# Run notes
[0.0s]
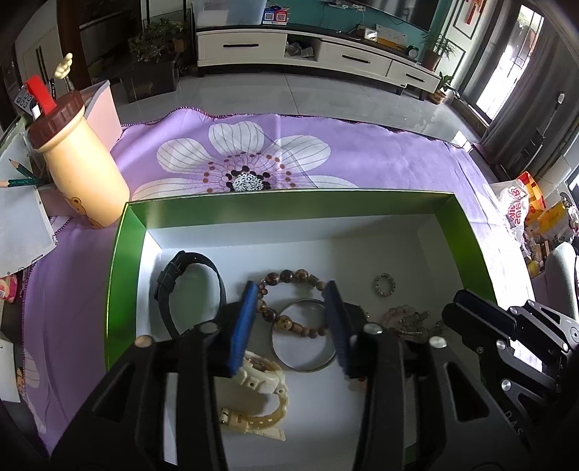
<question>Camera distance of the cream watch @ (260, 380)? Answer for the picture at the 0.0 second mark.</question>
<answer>around 10.9 cm</answer>
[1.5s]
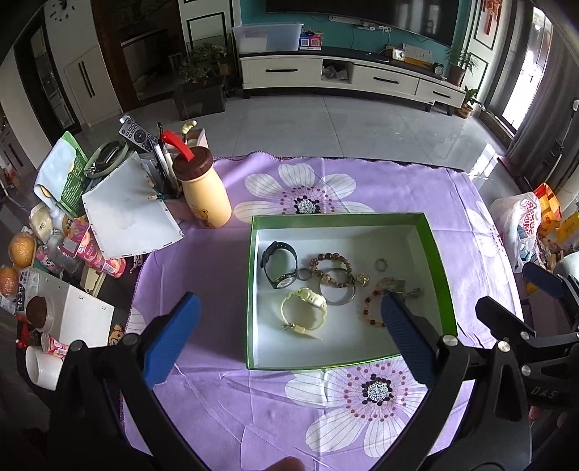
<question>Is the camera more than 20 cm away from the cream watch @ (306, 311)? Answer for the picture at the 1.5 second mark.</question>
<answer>yep</answer>
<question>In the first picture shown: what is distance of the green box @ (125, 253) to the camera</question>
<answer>around 11.3 cm</answer>
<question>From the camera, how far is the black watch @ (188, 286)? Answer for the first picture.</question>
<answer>around 16.8 cm</answer>
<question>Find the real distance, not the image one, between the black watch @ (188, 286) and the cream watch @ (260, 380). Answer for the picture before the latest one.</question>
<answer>around 9.9 cm</answer>
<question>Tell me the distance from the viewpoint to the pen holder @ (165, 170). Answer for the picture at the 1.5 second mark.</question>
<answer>around 34.7 cm</answer>
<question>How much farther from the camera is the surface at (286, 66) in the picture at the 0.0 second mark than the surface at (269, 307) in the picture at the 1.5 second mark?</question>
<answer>99.5 cm</answer>
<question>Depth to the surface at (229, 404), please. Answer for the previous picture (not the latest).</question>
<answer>around 12.4 cm</answer>
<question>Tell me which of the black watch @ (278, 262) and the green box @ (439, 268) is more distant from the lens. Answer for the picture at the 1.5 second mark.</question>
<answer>the black watch</answer>
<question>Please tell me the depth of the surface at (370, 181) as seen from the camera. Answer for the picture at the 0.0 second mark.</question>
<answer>around 26.2 cm</answer>
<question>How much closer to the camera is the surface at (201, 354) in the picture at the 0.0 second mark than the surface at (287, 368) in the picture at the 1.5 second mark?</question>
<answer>15.1 cm</answer>
